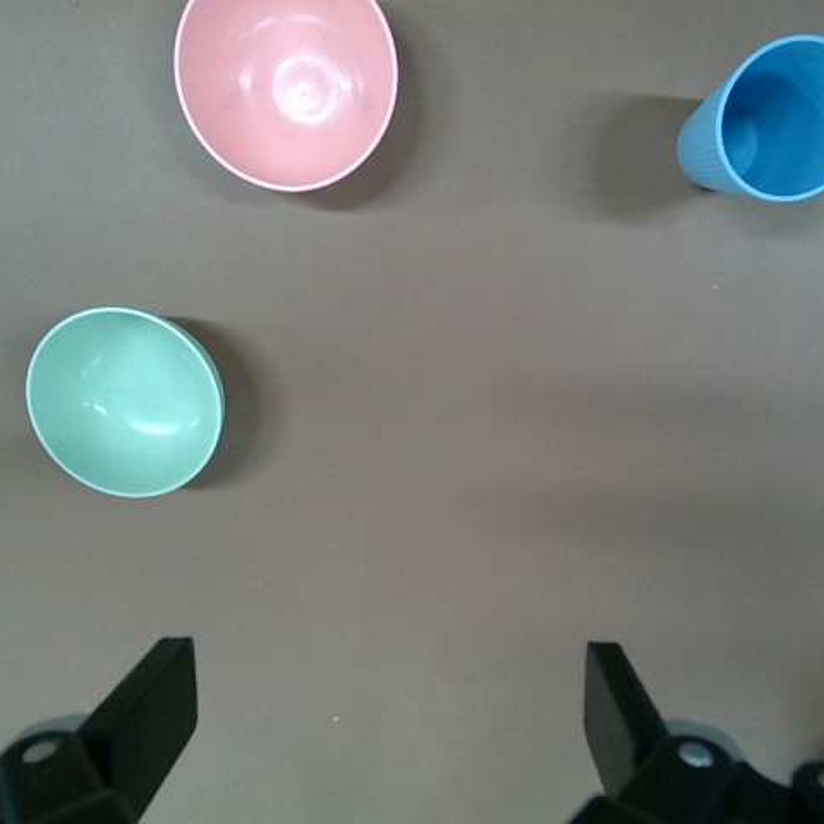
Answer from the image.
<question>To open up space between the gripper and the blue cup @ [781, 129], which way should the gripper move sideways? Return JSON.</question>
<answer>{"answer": "left"}</answer>
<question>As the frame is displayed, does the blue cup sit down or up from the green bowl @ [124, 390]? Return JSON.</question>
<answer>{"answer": "up"}</answer>
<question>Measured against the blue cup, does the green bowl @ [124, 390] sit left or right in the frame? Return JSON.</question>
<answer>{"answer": "left"}</answer>
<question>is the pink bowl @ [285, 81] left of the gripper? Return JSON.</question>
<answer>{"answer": true}</answer>
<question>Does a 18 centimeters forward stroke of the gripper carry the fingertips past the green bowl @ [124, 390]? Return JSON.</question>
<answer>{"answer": false}</answer>
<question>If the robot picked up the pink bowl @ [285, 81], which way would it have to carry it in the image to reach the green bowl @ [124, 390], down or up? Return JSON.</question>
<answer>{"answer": "down"}</answer>
